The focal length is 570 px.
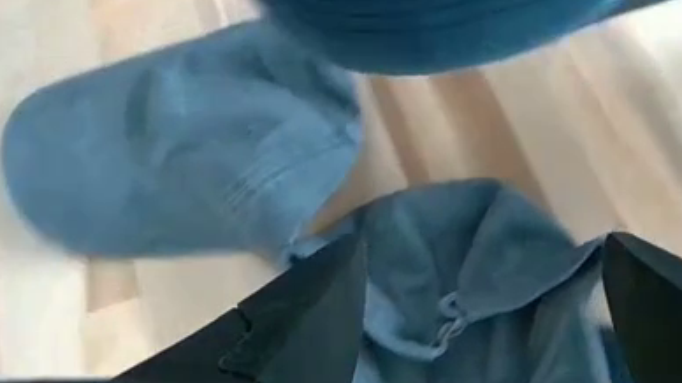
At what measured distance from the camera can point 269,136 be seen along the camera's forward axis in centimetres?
33.2

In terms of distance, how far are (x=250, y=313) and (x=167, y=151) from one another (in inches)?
11.53

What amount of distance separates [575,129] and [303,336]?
1.233 ft

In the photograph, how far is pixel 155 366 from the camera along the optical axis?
0.066 metres

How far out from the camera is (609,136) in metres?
0.395

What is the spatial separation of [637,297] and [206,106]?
29.8cm

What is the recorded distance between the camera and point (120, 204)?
372 mm

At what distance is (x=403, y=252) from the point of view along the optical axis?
35.9 centimetres

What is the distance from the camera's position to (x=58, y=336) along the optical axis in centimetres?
37.6

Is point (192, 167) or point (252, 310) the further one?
point (192, 167)

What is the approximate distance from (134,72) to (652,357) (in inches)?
14.17

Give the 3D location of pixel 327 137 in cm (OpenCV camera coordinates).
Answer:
(-0.7, -3.3, 35.1)

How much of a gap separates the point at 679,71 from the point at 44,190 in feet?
1.480

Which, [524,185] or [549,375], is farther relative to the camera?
[524,185]

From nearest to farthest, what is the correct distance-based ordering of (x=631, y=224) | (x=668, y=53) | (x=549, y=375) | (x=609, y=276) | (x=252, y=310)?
(x=252, y=310) < (x=609, y=276) < (x=549, y=375) < (x=631, y=224) < (x=668, y=53)

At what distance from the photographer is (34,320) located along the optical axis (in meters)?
0.381

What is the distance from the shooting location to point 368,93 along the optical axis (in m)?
0.420

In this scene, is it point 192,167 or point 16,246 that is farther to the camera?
point 16,246

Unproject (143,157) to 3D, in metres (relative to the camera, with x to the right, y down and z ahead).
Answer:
(-0.115, -0.021, 0.363)

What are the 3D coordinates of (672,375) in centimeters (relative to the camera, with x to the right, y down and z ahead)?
(4.7, 2.6, 7.6)

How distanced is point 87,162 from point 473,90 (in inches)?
10.22

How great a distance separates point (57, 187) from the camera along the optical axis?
37.2 cm

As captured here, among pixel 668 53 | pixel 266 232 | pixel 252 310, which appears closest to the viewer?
pixel 252 310
